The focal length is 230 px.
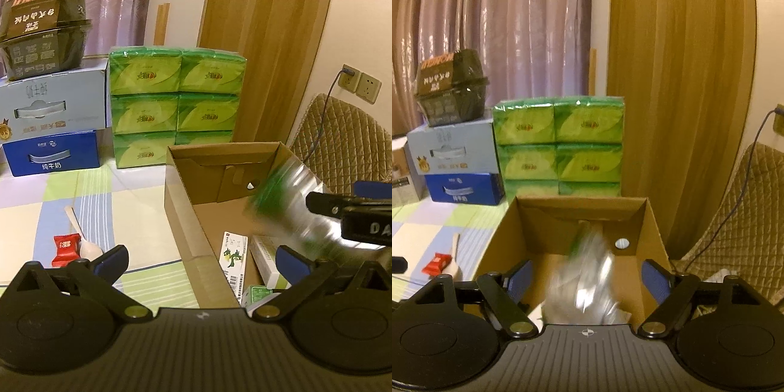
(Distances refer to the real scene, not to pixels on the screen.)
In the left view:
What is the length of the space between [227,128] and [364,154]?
479mm

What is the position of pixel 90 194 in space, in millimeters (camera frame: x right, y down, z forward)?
(-208, -3, 408)

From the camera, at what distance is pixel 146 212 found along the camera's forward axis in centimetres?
39.7

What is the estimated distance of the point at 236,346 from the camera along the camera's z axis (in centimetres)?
4.7

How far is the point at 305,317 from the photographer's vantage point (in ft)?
0.173

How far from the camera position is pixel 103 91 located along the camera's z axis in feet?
1.190

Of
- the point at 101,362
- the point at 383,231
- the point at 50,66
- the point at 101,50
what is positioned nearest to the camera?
the point at 101,362

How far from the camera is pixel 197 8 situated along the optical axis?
489 millimetres

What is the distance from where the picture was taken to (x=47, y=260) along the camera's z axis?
28.9 cm

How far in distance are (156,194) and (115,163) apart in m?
0.138

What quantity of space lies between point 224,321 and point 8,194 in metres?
0.513

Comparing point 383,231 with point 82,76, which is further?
point 82,76

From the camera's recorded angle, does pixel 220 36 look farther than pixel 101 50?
No

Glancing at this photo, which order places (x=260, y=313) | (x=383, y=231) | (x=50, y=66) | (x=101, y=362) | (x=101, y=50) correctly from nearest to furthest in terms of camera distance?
(x=101, y=362)
(x=260, y=313)
(x=383, y=231)
(x=50, y=66)
(x=101, y=50)

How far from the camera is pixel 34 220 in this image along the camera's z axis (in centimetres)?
33.5

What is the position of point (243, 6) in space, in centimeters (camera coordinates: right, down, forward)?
(13.5, -56.1, 47.9)

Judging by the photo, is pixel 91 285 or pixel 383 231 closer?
pixel 91 285

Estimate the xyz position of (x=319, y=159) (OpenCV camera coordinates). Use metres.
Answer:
(0.456, -0.132, 0.732)

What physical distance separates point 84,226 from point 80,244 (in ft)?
0.131

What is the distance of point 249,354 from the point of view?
0.143 feet

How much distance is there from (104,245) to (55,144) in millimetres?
243

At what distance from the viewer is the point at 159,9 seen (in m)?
0.717
